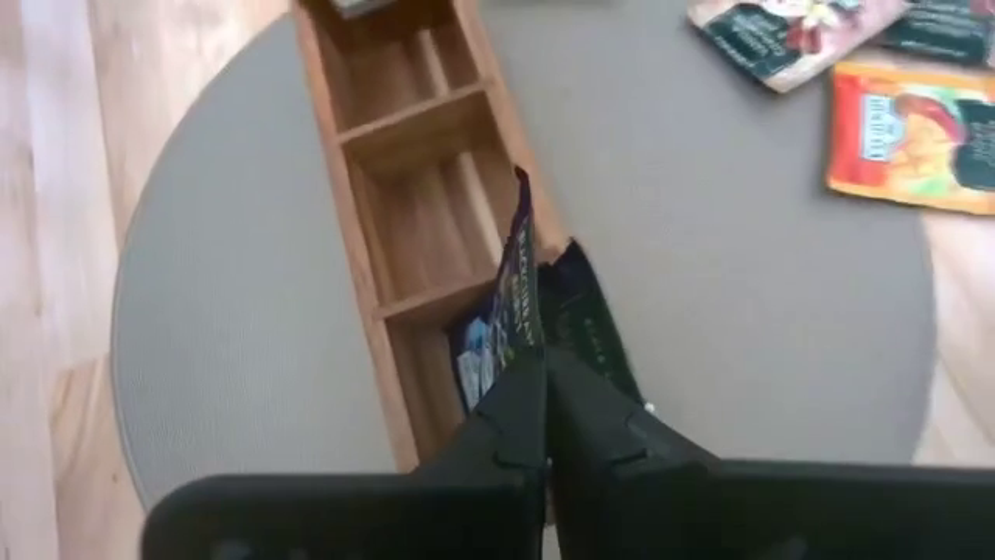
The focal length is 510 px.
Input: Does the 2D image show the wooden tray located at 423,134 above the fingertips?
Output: Yes.
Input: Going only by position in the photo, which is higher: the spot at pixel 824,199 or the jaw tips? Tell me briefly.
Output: The spot at pixel 824,199 is higher in the photo.
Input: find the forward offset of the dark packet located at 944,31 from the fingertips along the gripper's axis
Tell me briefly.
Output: It's 6.1 inches.
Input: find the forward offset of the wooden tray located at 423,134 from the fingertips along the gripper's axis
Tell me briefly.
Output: It's 5.0 inches.
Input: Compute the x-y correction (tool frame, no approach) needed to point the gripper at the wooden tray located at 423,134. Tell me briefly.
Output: That's 1.6 inches left and 1.6 inches up.
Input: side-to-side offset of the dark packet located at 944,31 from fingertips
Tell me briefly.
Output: 7.6 inches right, more or less.
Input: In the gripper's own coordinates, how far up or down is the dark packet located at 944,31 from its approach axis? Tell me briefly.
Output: Looks like 3.2 inches up.
